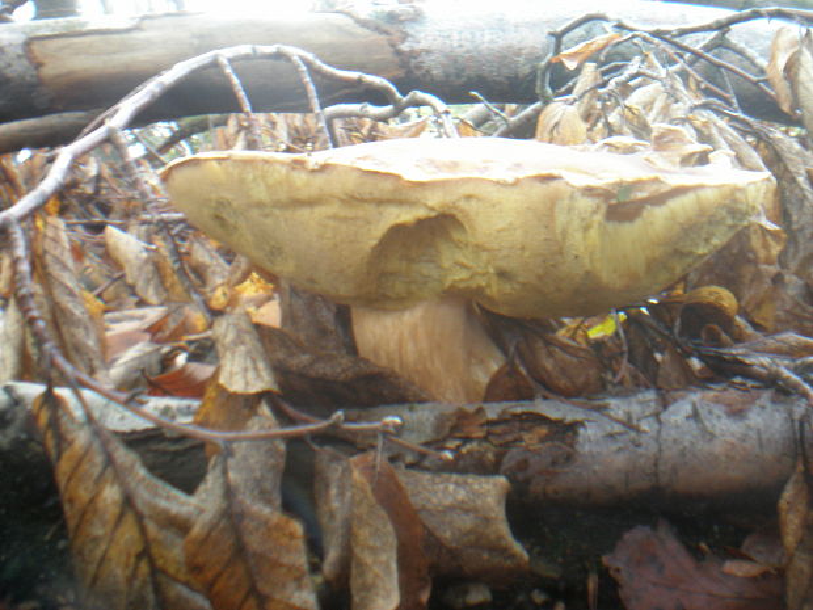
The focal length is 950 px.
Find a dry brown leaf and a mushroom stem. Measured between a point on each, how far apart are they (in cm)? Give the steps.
Dry brown leaf: at (71, 303), depth: about 26.5 cm
Mushroom stem: at (432, 346), depth: about 26.8 cm
Difference in the image plane: about 10.2 cm
Depth difference = 26.8 - 26.5 = 0.3 cm
Straight-line distance = sqrt(difference in the image plane^2 + depth difference^2) = sqrt(10.2^2 + 0.3^2) = 10.2 cm
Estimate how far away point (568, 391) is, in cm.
26.8
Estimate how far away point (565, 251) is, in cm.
22.2
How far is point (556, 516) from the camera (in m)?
0.25
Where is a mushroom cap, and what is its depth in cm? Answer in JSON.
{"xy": [467, 222], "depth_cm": 22.3}
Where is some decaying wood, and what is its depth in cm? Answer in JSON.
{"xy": [620, 444], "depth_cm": 24.6}
